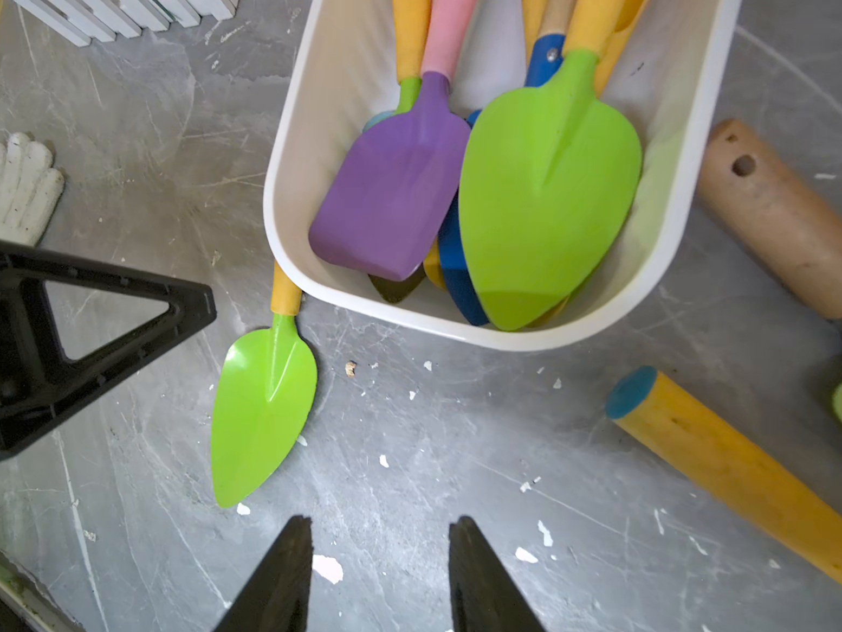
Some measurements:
Query: the depth at the purple blade in millimeters?
Result: 186
Query: distance from camera to the white glove in millimeters?
Result: 355
Query: Of the brown wooden handle at (772, 211) and the white glossy rounded-rectangular storage box, which sits deeper in the scene?
Result: white glossy rounded-rectangular storage box
Query: I'd like the real length of the purple blade, please. Use millimeters.
Result: 100
